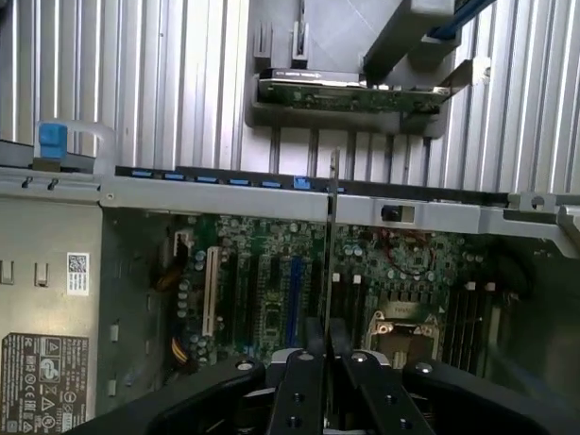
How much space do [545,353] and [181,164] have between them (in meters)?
0.37

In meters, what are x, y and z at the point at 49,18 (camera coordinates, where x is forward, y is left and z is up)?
(0.363, 0.235, 0.194)

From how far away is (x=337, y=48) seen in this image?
37.3 centimetres

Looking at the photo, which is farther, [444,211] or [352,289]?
[352,289]

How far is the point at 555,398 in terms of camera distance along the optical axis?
0.29 meters

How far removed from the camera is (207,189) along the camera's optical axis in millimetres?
212

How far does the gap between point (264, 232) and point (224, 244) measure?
0.04 meters

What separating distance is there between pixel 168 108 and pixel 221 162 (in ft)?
0.24

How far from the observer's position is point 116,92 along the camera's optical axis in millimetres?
369

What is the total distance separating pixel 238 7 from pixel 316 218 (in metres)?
0.27

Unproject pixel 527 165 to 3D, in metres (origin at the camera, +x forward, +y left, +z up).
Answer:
(0.390, -0.252, 0.055)

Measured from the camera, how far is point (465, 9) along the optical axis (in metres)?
0.30

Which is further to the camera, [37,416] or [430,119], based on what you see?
[430,119]

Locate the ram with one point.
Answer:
(332, 228)

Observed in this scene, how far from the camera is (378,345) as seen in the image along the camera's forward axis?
0.38 m

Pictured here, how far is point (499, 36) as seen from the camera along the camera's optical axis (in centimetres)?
38.4

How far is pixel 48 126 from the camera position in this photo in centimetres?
21.5
